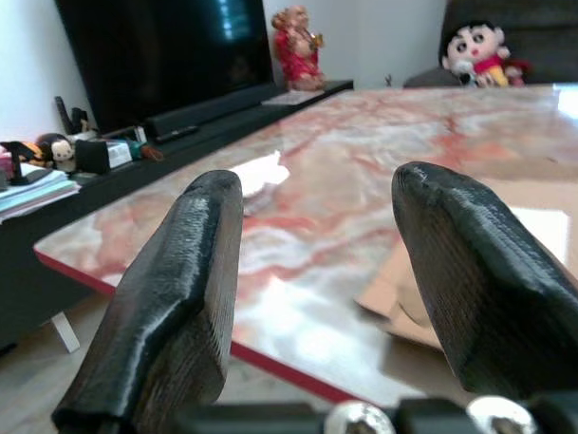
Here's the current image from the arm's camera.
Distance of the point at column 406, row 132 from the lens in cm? 64.5
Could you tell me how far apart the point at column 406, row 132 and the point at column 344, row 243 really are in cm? 36.2
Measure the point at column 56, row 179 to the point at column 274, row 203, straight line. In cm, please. 85.2
